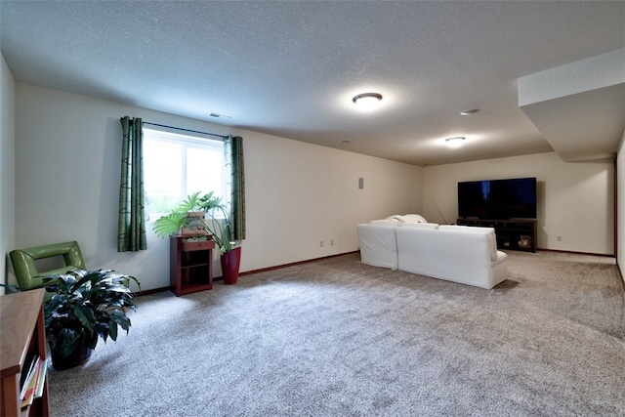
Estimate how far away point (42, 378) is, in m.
1.230
